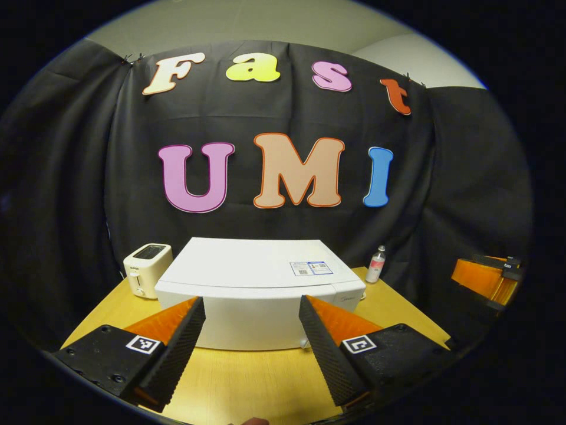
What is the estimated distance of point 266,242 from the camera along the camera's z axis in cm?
51.8

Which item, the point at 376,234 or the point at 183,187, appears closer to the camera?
the point at 183,187

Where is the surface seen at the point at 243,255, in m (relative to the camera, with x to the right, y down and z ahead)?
(-0.091, 0.116, 0.430)

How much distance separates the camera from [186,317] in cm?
9.7

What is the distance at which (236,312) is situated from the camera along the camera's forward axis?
0.925ft

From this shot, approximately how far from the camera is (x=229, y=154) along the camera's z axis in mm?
636

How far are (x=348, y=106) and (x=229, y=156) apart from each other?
56.0cm

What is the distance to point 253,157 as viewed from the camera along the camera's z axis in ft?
2.129

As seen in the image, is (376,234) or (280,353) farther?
(376,234)

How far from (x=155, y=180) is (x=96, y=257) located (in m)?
0.489

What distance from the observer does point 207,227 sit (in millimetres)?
684

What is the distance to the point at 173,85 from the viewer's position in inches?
21.72

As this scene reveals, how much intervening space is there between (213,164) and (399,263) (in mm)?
1053

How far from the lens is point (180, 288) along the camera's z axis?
0.864 ft

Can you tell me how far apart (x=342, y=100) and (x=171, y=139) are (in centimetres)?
73.7

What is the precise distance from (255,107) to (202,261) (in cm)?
64.6

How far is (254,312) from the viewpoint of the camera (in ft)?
0.944

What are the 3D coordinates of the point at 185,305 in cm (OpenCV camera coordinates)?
(-7.3, 8.3, 11.6)

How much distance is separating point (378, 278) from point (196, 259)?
717 mm

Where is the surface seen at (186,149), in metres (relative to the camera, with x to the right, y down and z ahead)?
(-0.366, -0.285, 0.621)

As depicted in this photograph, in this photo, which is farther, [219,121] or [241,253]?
[219,121]
